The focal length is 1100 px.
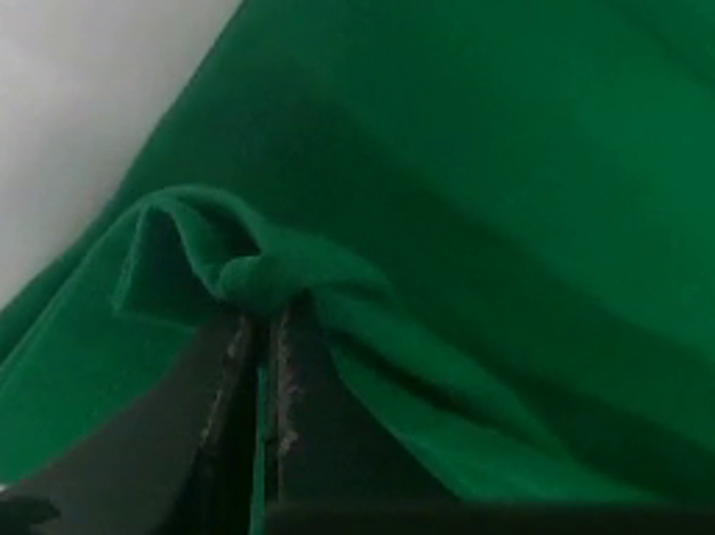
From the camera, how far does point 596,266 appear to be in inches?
7.46

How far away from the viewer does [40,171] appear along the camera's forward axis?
172 mm

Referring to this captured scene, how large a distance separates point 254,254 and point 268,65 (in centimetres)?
3.6

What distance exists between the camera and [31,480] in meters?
0.084

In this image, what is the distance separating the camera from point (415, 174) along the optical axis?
0.586 ft

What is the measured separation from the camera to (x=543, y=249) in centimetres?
18.7

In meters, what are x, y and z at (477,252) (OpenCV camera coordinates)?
(0.020, -0.003, 0.184)

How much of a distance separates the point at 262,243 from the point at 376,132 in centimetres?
3.5

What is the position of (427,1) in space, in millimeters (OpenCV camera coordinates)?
(11, -42, 170)

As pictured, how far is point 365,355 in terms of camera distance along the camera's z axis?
179mm

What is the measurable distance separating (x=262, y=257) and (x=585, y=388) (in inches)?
2.96

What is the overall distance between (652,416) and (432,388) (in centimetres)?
4.4

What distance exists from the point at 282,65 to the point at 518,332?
2.41 inches

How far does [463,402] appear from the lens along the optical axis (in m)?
0.186

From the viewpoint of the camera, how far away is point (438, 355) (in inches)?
7.18

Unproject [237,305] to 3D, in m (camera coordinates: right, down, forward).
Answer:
(-0.015, 0.004, 0.134)

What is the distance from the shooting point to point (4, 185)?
6.75 inches
